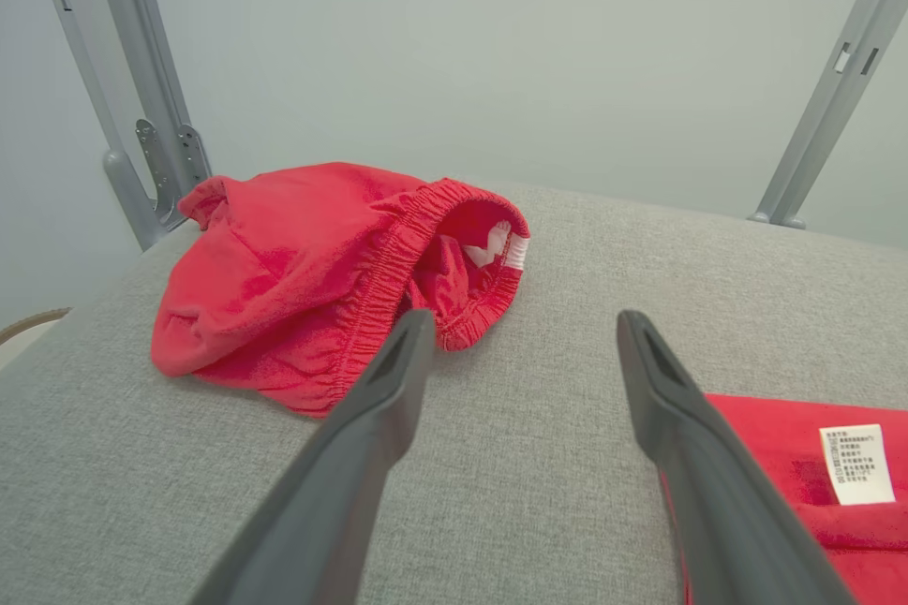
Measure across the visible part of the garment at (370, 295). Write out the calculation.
True size ≈ 17.9 cm
Opposite edges: (181, 258), (495, 320)
Size in the image = √((495 - 181)² + (320 - 258)²) = 320 px
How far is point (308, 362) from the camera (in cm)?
21.2
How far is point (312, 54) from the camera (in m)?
0.68
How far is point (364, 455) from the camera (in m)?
0.07
